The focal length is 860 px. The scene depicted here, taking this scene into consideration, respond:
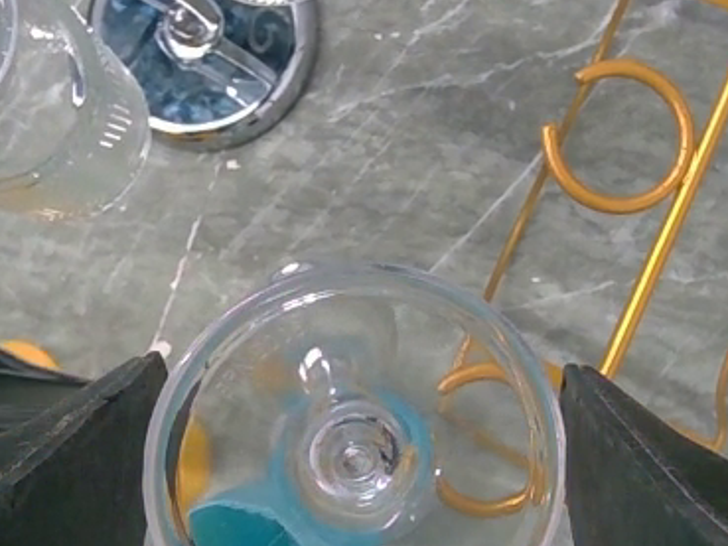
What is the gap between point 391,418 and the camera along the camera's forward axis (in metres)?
0.171

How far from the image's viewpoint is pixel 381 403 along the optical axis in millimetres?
170

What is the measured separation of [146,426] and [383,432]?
5.5 centimetres

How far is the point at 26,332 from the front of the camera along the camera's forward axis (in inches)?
22.14

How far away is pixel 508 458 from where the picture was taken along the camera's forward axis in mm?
171

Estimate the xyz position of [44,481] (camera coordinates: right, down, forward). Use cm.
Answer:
(-3.5, 2.3, 9.4)

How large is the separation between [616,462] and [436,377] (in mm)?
69

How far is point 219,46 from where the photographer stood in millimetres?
528

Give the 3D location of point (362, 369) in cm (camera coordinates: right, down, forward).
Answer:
(0.0, 1.9, 16.8)

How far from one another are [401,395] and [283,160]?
1.274 ft

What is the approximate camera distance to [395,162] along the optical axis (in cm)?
53.3

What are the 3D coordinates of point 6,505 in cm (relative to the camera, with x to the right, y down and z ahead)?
(-3.5, 2.3, 8.6)

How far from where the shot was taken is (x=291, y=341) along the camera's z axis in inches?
6.33

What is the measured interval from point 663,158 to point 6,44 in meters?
0.406

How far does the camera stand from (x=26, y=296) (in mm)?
563

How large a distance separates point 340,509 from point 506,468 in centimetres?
3.4

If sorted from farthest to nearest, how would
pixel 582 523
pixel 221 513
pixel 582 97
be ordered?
pixel 582 97 → pixel 221 513 → pixel 582 523

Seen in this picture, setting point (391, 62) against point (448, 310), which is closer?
point (448, 310)

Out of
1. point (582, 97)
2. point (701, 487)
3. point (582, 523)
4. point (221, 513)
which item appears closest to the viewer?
point (701, 487)

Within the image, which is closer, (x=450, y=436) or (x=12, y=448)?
(x=12, y=448)

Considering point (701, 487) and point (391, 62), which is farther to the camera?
point (391, 62)

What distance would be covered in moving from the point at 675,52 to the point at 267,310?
438 mm

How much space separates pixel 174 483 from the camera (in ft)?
0.474
